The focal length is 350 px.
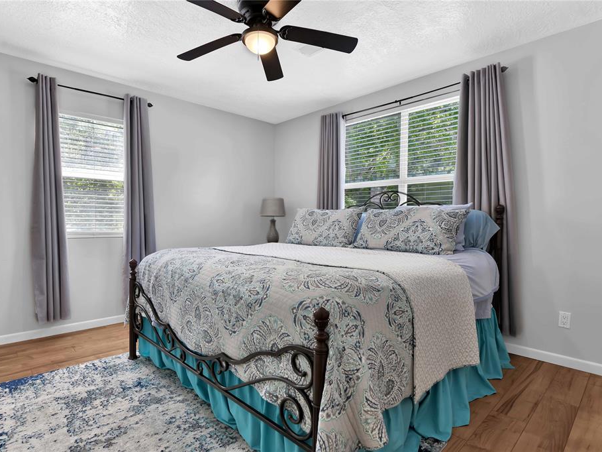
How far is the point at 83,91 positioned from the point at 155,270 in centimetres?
216

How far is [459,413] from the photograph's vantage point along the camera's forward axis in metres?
1.89

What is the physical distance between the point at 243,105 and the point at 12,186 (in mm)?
2526

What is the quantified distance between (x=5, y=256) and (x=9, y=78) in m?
1.53

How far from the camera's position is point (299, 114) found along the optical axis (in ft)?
15.5

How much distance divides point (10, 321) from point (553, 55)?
491 centimetres

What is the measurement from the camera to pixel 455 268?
2.15m

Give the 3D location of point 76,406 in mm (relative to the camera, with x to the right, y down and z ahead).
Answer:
(-1272, 1022, 1951)

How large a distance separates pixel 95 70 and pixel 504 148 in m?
3.71

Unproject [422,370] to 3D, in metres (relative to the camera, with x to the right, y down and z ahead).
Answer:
(0.54, 0.65, 1.61)

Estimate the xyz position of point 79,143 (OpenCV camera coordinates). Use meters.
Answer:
(-2.16, -0.81, 3.37)

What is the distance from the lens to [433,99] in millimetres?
3445

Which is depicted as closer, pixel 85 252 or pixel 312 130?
pixel 85 252

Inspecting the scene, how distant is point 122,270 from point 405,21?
3395 mm

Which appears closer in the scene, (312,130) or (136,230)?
(136,230)

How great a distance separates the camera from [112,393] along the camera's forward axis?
2097 millimetres

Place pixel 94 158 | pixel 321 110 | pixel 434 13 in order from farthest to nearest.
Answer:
pixel 321 110
pixel 94 158
pixel 434 13

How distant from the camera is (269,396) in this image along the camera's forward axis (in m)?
1.45

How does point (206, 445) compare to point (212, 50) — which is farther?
point (212, 50)

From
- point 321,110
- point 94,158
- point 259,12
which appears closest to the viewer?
point 259,12

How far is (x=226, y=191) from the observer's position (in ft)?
15.1

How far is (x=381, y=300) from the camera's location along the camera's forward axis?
1.48 meters

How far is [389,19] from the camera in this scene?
2.52 meters
